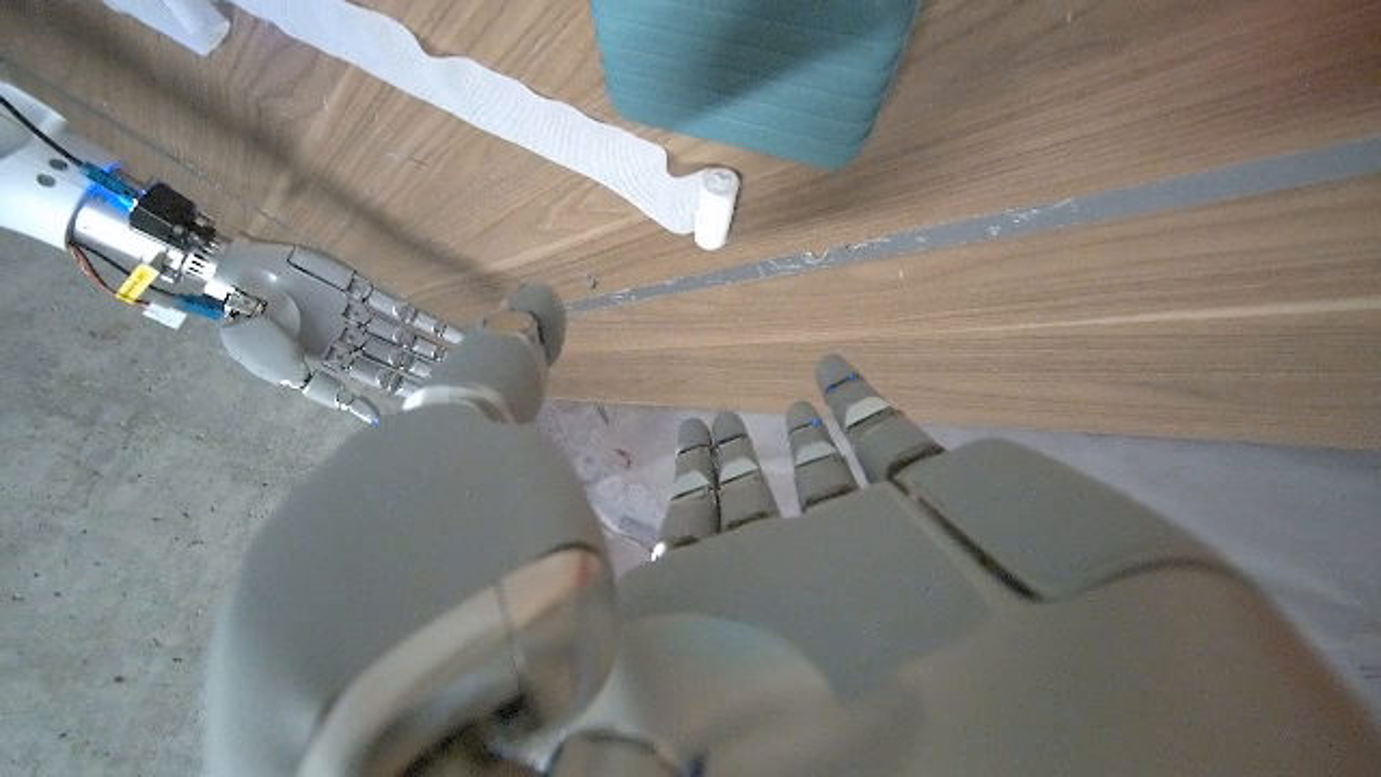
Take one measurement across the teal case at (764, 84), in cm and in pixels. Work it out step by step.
Real size ≈ 11.4 cm
Edge pixels: (607, 84), (887, 84)
Size in the image = 887 − 607 = 280 px
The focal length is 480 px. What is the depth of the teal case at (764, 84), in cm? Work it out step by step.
Depth = focal length × real size / size in the image = 480 × 11.4 / 280 = 19.5 cm
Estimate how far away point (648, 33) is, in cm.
18.3
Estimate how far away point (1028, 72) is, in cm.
19.4
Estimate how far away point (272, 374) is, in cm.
38.6
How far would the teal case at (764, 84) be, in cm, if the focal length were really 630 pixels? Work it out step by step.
Depth = focal length × real size / size in the image = 630 × 11.4 / 280 = 25.6 cm
